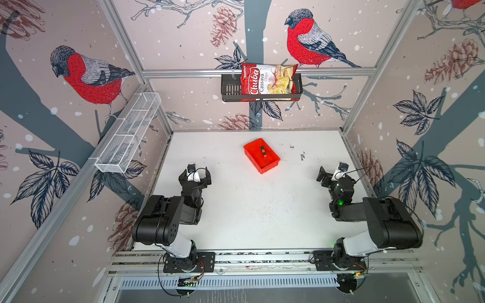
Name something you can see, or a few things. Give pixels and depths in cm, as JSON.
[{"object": "orange black handled screwdriver", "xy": [263, 149], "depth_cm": 109.8}, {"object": "aluminium mounting rail", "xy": [395, 261], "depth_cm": 75.6}, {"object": "red cassava chips bag", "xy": [256, 78], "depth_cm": 89.1}, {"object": "red plastic bin", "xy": [253, 151], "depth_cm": 108.8}]
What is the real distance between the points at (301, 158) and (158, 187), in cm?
82.2
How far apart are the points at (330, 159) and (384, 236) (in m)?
0.674
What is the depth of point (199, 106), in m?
1.135
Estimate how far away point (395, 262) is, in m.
0.749
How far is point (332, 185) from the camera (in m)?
0.809
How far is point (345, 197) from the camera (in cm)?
71.0
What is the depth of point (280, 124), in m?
1.249
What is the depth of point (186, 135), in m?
1.252
